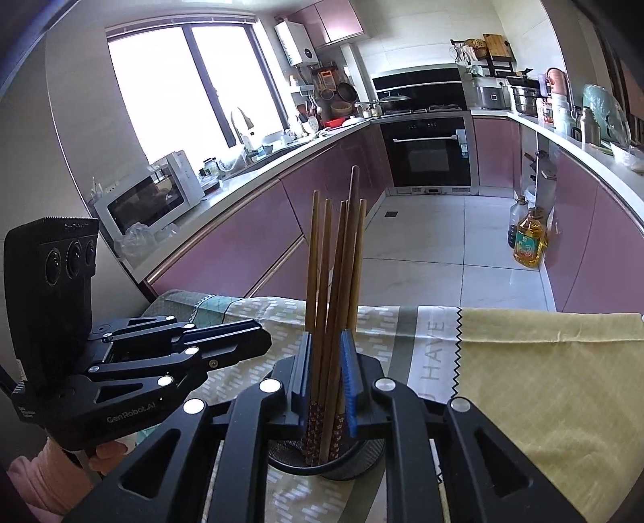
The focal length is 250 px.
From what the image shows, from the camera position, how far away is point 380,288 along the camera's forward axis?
1361 mm

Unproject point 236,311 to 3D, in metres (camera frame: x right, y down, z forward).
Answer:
(-0.136, 0.051, 0.370)

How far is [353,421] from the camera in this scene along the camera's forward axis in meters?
0.067

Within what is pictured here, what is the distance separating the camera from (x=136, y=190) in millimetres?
632

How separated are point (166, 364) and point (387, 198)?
2381 mm

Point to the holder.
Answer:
[326, 462]

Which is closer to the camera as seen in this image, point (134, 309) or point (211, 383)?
point (211, 383)

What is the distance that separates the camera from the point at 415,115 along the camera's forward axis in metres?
1.594

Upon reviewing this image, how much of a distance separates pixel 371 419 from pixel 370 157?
7.101ft

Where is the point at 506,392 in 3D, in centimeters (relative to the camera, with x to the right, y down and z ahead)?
(17.3, 10.7, 16.7)

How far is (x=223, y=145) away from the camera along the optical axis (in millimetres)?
1448

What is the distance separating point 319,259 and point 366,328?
0.485 ft

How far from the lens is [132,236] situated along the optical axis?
53.0 centimetres

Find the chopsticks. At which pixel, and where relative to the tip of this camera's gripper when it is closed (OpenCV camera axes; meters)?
[333,281], offset (0.005, -0.034, 0.017)

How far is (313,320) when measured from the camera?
15.3cm

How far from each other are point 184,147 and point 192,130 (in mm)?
139

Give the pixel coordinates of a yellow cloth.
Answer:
(543, 374)

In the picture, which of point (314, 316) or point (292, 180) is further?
point (292, 180)

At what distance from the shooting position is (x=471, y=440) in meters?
0.047

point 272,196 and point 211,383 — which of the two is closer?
point 211,383
